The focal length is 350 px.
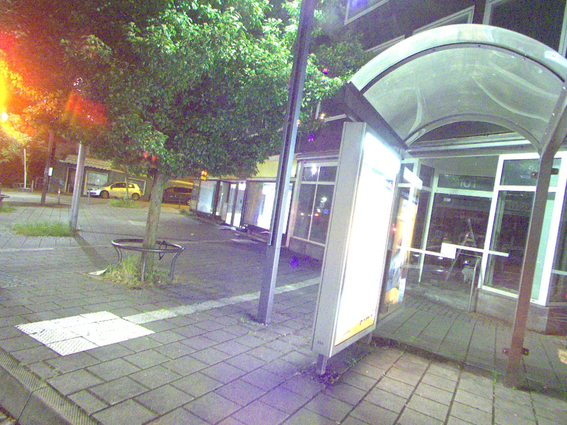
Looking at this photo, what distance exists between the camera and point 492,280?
670cm

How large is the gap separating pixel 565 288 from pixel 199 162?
23.6 ft

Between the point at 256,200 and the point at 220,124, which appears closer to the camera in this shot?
the point at 220,124

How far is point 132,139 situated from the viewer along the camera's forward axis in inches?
186

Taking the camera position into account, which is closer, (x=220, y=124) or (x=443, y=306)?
(x=220, y=124)

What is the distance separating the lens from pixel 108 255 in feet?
26.0

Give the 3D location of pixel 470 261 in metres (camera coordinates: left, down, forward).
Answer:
(-8.57, 2.18, 15.74)

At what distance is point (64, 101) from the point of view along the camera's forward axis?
4.89 m

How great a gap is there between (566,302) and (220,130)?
22.2 ft

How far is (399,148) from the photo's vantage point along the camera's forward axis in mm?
4106

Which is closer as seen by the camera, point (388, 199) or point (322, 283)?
point (388, 199)

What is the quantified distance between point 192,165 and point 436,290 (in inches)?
230

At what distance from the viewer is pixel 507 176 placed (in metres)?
7.63

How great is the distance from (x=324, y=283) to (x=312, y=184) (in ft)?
16.2

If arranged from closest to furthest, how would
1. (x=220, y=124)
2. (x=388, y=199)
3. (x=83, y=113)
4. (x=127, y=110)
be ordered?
(x=388, y=199), (x=127, y=110), (x=83, y=113), (x=220, y=124)

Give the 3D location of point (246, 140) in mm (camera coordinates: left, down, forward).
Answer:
(773, -1448, 7393)

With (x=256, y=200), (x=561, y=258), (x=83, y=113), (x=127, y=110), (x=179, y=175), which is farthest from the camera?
(x=256, y=200)

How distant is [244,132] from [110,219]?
11110 millimetres

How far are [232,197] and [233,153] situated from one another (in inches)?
519

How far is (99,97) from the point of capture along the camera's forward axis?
448cm

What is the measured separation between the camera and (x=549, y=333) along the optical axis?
5636mm

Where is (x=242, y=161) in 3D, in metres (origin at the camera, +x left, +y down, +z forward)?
(0.73, -0.88, 6.34)

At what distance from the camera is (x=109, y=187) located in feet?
94.0
